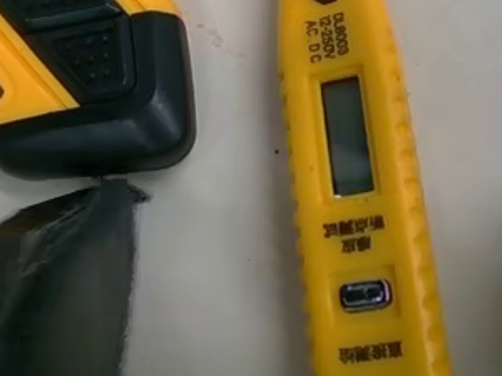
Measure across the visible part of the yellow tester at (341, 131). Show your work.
Actual size ≈ 1.7 cm
Endpoints: (289, 137), (409, 124)
Size in pixels = sqrt((409 - 289)^2 + (137 - 124)^2) = 121 px
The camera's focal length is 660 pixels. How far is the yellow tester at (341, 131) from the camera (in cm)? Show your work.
Depth = focal length * actual size / size in pixels = 660 * 1.7 / 121 = 9.3 cm
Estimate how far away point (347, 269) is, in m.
0.090
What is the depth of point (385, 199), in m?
0.091
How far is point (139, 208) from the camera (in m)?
0.103
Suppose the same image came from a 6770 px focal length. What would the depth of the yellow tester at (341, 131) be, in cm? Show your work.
Depth = focal length * actual size / size in pixels = 6770 * 1.7 / 121 = 95.1 cm
